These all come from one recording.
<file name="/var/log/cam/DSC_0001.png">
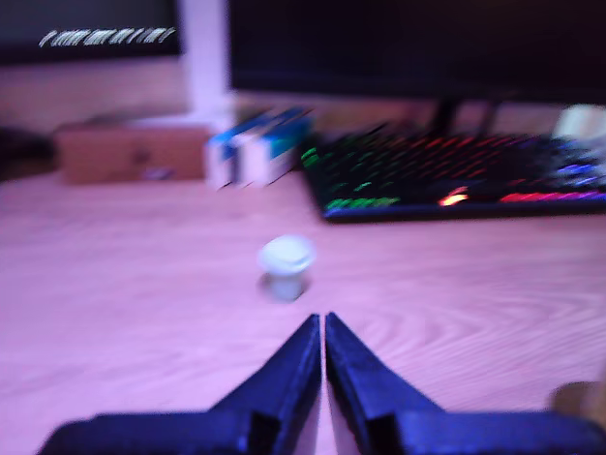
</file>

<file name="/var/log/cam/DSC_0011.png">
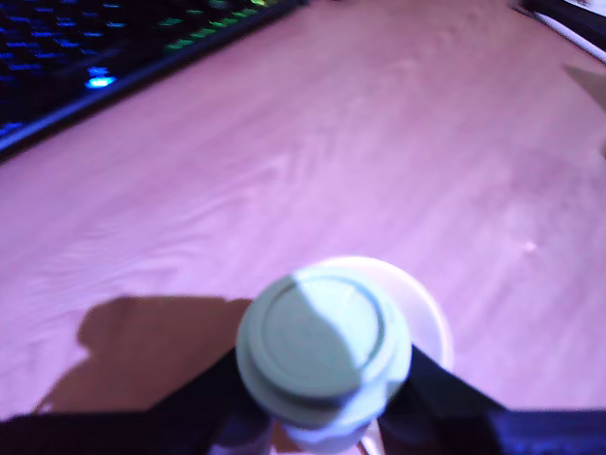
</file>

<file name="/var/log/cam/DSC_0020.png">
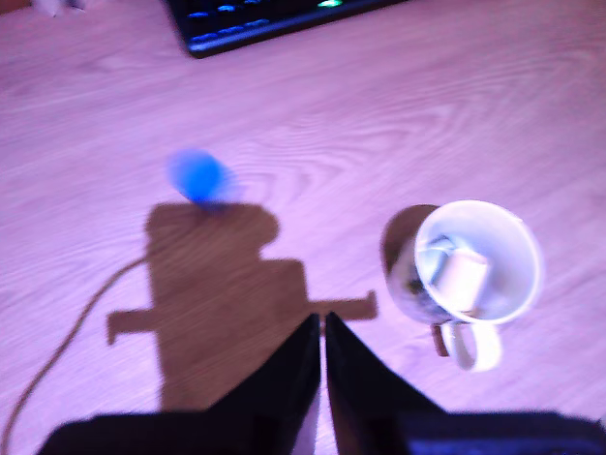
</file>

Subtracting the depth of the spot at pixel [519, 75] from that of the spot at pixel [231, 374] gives -12 cm.
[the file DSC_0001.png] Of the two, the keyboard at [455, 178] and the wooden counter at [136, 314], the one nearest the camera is the wooden counter.
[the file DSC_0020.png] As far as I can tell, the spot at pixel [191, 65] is 39 cm from the camera.
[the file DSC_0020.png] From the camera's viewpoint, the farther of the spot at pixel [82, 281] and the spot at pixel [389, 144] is the spot at pixel [389, 144].
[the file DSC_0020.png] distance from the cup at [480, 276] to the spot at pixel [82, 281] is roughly 29 cm
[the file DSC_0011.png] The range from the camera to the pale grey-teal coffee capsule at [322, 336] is 8 cm.
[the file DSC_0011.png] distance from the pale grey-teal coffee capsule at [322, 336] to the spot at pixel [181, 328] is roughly 20 cm
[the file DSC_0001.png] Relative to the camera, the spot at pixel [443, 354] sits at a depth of 30 cm.
